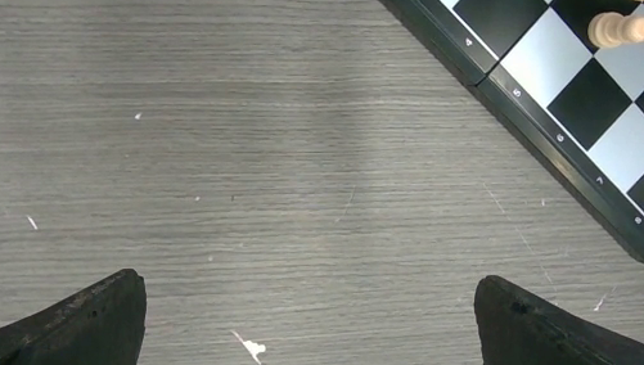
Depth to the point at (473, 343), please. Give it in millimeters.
297 mm
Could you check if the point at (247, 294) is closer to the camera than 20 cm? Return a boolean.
false
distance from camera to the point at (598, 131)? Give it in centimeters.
26.6 cm
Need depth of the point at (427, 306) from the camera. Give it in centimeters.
28.9 cm
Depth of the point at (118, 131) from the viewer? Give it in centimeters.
25.0 cm
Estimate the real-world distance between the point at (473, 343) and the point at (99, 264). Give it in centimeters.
19.8 cm
